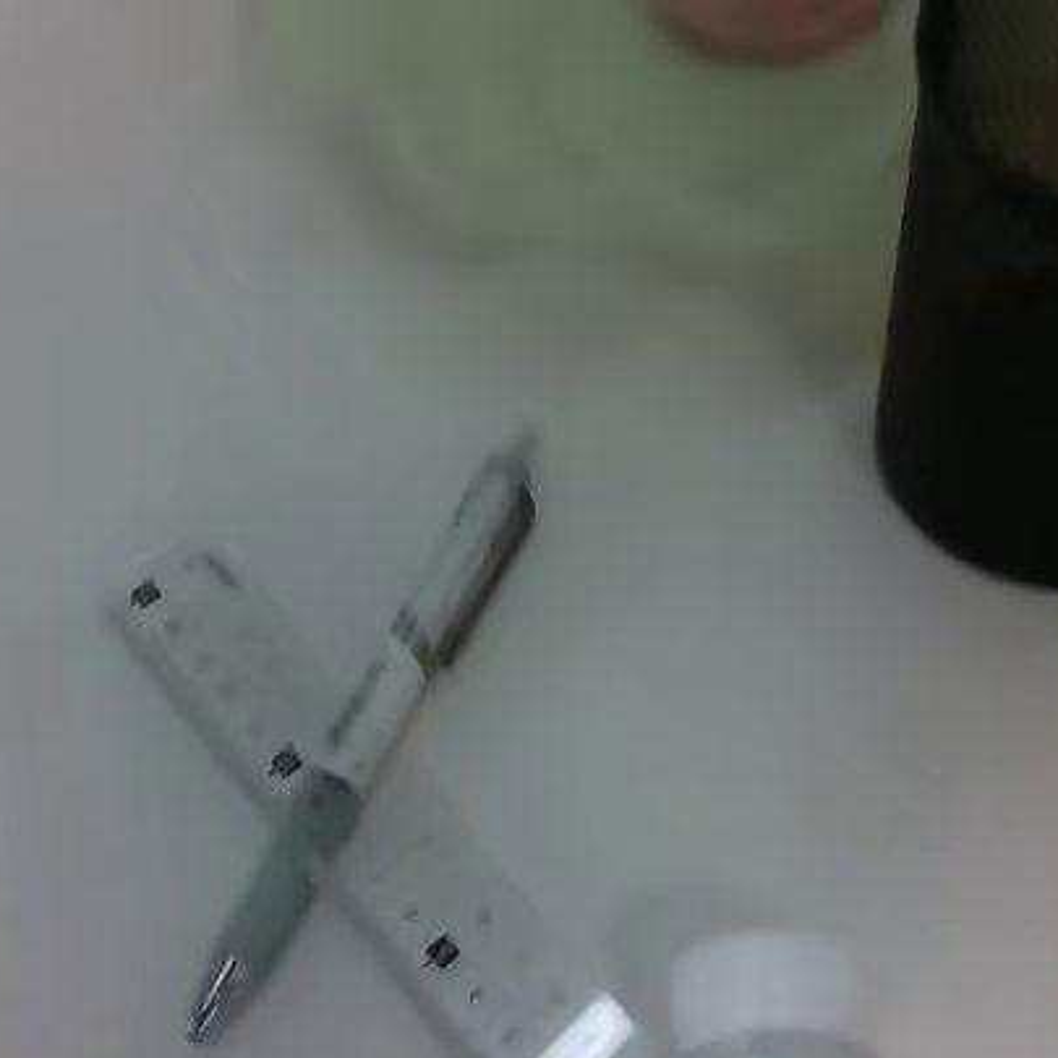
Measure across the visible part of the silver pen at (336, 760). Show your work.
Real size ~ 14.3 cm
Opposite edges: (194, 1005), (526, 437)
Size in pixels = sqrt((526 - 194)**2 + (1005 - 437)**2) = 658 px
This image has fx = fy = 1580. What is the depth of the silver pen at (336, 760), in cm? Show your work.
Distance = focal length * real size / size in pixels = 1580 * 14.3 / 658 = 34.3 cm
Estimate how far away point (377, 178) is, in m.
0.40
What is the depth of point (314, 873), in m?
0.31
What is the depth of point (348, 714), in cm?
32.3
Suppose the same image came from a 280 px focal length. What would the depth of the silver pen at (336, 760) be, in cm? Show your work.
Distance = focal length * real size / size in pixels = 280 * 14.3 / 658 = 6.1 cm
